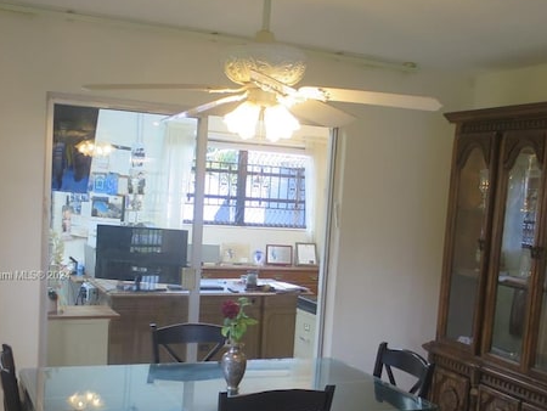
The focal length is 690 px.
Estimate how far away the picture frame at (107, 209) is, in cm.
424.2
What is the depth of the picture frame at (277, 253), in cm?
873.4
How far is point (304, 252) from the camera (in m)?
8.883
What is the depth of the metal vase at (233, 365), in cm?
298.6
